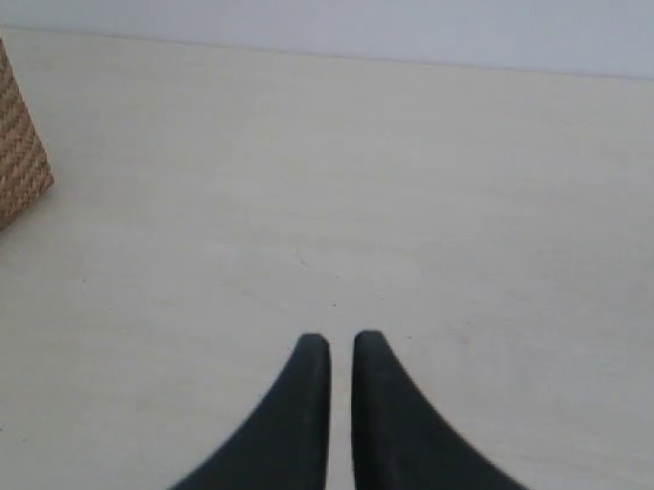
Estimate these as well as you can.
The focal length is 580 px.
closer to camera (pixel [243, 431] vs pixel [606, 315])	pixel [243, 431]
pixel [316, 67] depth (from camera) (inches)	25.4
pixel [606, 315]–pixel [107, 1] distance (inches)	25.3
straight-line distance pixel [7, 303] to pixel [243, 431] (inches)	13.5
camera range to pixel [7, 303] (inches)	14.6
